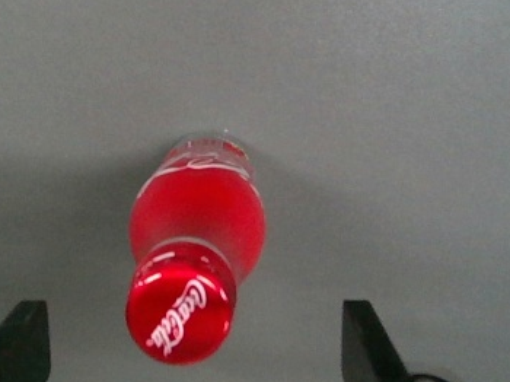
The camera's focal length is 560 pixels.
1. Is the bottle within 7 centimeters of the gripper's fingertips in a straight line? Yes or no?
yes
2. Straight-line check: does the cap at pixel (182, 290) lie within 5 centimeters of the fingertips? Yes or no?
yes
